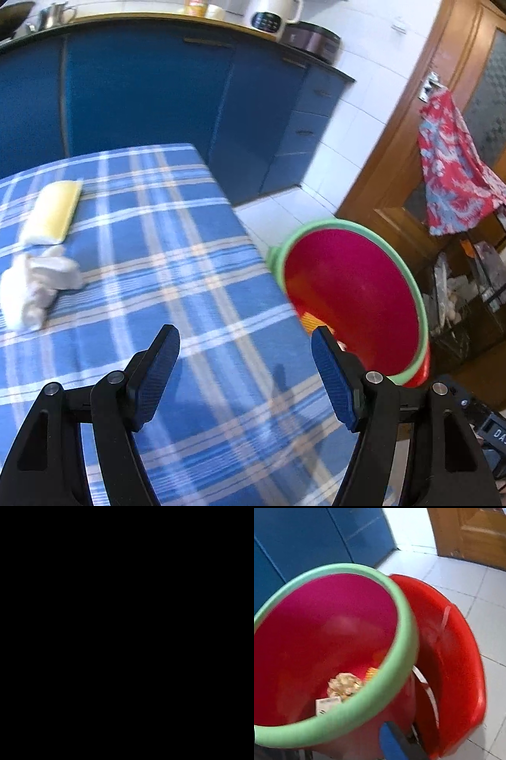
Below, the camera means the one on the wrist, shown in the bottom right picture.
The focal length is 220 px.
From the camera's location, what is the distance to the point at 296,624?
33.7 cm

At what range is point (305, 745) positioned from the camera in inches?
5.74

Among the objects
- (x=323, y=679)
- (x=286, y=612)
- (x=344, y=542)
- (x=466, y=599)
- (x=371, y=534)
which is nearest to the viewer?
(x=286, y=612)

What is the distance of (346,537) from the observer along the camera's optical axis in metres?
1.037

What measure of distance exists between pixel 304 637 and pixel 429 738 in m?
0.283

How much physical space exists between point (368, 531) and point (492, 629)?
2.659 feet

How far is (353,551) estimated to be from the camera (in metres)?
1.098

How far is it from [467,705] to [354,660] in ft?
0.898

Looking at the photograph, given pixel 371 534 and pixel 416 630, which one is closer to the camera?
pixel 416 630

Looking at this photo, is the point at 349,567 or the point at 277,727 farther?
the point at 349,567

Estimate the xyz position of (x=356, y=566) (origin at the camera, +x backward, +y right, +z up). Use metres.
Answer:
(-0.275, -0.027, 0.087)

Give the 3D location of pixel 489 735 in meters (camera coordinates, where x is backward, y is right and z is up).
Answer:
(-0.555, 0.353, -0.279)

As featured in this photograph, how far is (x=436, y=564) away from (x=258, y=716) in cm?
116.8

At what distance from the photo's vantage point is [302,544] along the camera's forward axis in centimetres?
85.1

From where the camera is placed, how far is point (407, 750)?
84mm

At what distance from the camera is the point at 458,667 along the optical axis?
241 millimetres

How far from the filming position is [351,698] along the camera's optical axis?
0.507 ft

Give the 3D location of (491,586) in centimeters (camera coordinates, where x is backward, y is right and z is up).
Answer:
(-96.5, 56.1, 24.3)

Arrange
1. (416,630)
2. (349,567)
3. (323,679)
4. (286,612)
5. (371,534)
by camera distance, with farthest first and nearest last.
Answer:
(371,534) > (323,679) > (286,612) > (349,567) > (416,630)

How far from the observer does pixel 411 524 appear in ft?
3.881

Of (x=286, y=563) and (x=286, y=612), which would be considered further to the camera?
(x=286, y=563)

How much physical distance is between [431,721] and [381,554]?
3.640ft

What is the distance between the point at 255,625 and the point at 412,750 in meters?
0.294
